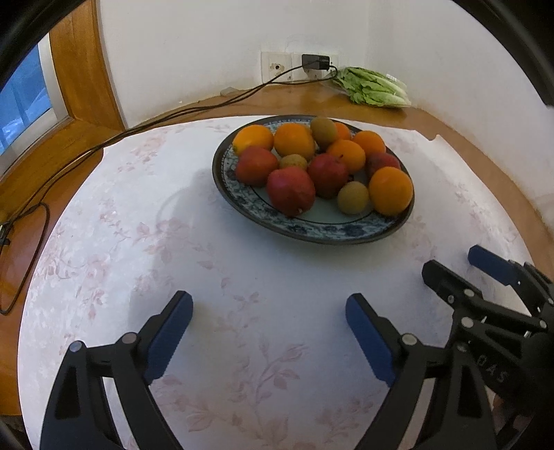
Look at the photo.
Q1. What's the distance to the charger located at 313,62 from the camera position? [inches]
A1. About 14.9in.

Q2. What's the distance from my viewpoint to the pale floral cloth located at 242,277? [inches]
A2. I'd say 4.9in.

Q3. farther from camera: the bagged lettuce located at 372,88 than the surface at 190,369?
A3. Yes.

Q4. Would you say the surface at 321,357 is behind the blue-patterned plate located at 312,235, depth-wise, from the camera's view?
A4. No.

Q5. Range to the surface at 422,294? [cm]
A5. It's about 11.5cm away.

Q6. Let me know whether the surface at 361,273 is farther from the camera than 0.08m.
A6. Yes.

